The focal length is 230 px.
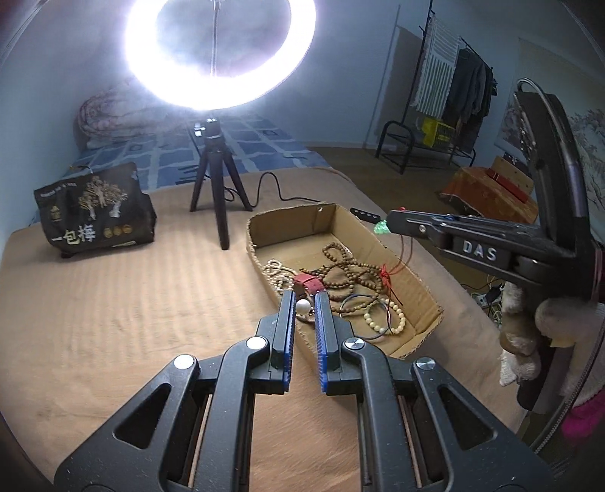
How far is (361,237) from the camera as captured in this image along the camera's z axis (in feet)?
1.20

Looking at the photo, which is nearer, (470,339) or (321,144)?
(470,339)

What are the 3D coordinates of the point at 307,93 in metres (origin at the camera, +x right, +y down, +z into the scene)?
(0.038, -1.111, 1.537)

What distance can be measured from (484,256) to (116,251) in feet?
1.53

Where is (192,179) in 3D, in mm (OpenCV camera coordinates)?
(-285, -153, 543)

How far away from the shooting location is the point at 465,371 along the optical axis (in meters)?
0.24

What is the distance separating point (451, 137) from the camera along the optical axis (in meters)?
1.84

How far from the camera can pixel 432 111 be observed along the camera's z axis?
1599mm

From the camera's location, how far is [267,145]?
2.681 feet

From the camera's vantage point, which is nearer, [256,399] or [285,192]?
[256,399]

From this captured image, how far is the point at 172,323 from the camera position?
0.806ft

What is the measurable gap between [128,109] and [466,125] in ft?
8.84

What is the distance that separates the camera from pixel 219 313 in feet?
0.90

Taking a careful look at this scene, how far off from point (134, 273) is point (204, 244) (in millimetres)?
130

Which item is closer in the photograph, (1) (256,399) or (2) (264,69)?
(1) (256,399)

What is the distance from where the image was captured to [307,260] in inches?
14.16

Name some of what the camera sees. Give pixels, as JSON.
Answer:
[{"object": "brown wooden bead strand", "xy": [352, 274]}, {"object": "white pearl pendant", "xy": [301, 305]}]

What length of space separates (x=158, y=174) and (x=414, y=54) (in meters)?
2.42
